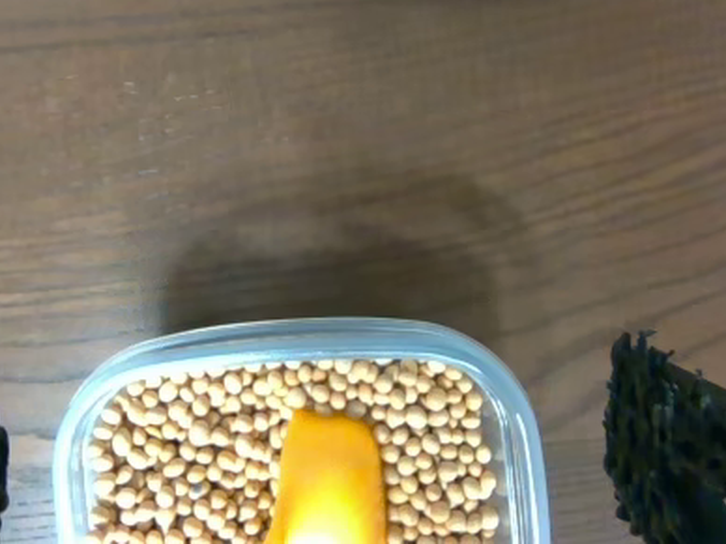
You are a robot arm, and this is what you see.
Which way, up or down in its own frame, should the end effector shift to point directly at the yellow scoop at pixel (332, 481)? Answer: down
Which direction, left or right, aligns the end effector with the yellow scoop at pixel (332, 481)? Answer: right
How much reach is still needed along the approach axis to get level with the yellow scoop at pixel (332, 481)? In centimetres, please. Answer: 6.6 centimetres
